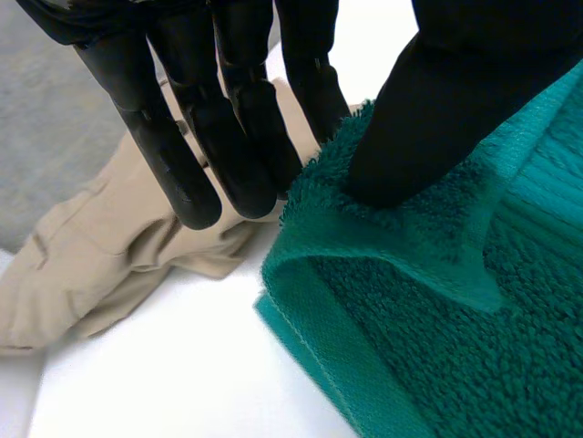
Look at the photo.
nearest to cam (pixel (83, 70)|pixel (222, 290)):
pixel (222, 290)
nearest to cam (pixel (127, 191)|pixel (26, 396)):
pixel (127, 191)
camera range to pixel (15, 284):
12.4 inches
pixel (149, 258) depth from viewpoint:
11.0 inches
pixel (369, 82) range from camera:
11.8 inches
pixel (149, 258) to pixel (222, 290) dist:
2.6 inches
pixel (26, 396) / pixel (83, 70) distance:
16.5 inches
